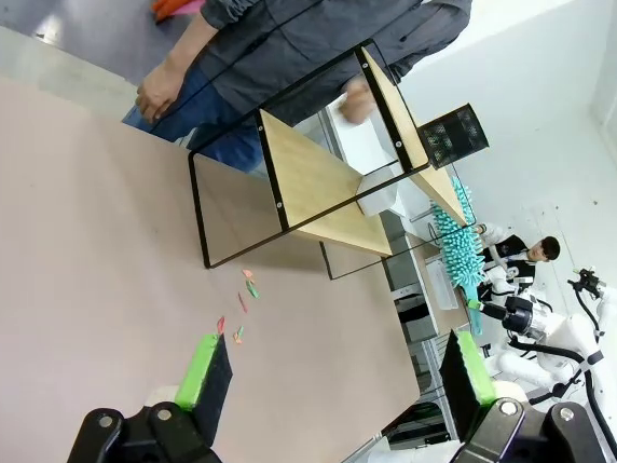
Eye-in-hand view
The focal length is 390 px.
Compute the depth of point (32,27) in camera coordinates. Use a full sentence.
Point (32,27) has a depth from the camera of 1.308 meters.
Can you tell how far point (139,36) is from the camera? Use a full sentence.
Point (139,36) is at a depth of 1.995 meters.
Give me the range from the camera to point (120,137). Use a full sentence.
Point (120,137) is at a depth of 0.554 meters.
